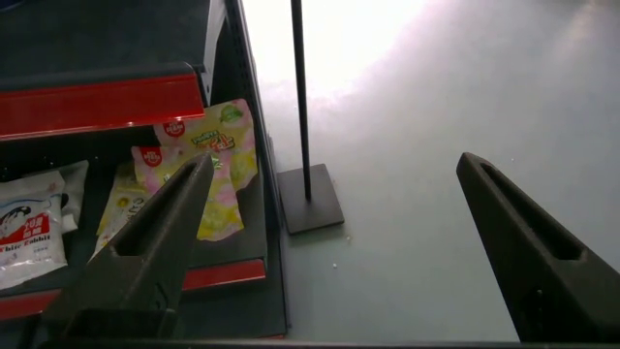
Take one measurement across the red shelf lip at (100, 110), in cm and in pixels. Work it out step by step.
True span ~ 3.9 cm
Edge pixels: (97, 83), (102, 128)
Span in the image = sqrt((102 - 97)**2 + (128 - 83)**2) = 45 px
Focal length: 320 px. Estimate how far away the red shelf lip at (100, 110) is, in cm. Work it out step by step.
Depth = focal length * true span / span in the image = 320 * 3.9 / 45 = 27.7 cm
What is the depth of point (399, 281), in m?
1.02
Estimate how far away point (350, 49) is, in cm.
166.1
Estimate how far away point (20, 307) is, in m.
0.58
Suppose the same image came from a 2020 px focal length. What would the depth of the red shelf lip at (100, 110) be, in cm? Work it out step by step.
Depth = focal length * true span / span in the image = 2020 * 3.9 / 45 = 175.1 cm
